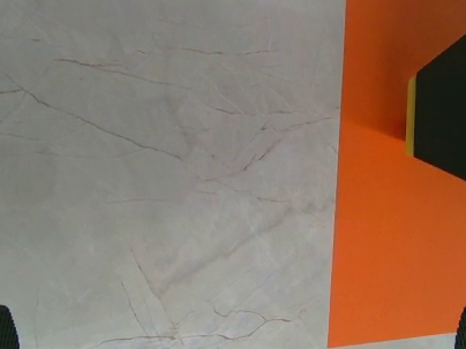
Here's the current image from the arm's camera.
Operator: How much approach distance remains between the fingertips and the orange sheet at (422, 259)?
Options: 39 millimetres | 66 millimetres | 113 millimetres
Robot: 113 millimetres
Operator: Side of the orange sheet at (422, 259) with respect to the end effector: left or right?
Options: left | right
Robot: right
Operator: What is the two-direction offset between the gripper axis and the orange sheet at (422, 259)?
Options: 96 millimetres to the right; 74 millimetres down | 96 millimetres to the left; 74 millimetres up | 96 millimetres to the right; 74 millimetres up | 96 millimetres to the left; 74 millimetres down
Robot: 96 millimetres to the right; 74 millimetres down
